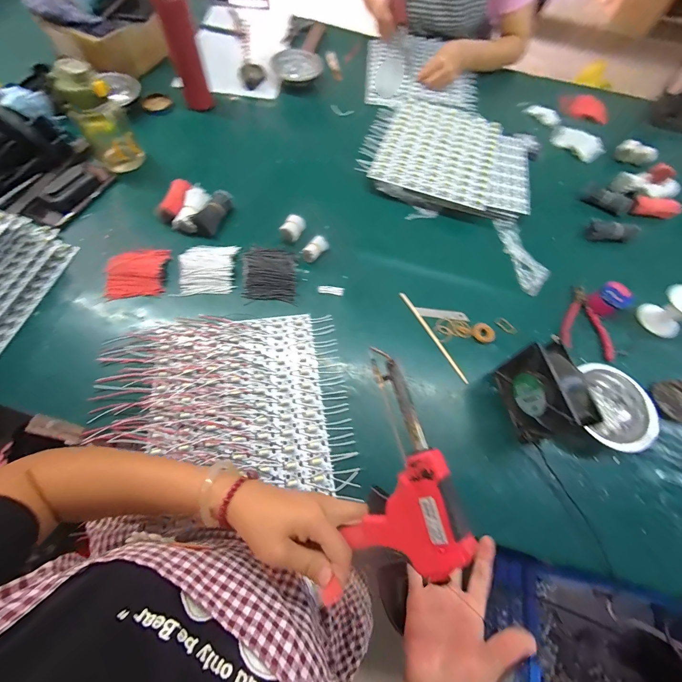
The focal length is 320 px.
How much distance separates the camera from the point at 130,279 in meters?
0.542

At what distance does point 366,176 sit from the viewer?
0.674 m

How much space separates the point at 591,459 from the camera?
19.03 inches

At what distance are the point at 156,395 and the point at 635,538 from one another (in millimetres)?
710

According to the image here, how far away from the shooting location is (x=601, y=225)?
0.675m

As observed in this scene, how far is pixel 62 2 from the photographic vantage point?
69.0cm

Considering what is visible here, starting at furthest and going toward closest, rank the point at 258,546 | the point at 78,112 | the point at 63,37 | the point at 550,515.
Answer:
the point at 63,37
the point at 78,112
the point at 550,515
the point at 258,546

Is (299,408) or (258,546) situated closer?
(258,546)

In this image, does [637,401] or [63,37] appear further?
[63,37]

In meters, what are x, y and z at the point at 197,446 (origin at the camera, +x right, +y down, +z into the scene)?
(-0.196, 0.145, 0.434)

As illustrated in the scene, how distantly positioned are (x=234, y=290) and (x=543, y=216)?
68.9 cm

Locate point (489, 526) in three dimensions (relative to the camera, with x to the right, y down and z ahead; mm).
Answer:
(197, 246, 420)

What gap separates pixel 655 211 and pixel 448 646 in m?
0.922

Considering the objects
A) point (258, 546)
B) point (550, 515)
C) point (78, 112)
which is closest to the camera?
point (258, 546)

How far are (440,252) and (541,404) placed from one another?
13.70 inches

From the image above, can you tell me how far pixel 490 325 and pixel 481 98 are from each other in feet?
2.190

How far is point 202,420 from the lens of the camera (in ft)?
1.467

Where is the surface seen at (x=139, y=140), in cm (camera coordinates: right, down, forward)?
(-41.8, -41.5, 65.7)

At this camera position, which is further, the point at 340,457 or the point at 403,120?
the point at 403,120

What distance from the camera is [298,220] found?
23.82 inches

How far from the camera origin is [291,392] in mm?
487

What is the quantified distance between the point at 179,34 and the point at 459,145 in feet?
2.076

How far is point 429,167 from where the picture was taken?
26.74 inches
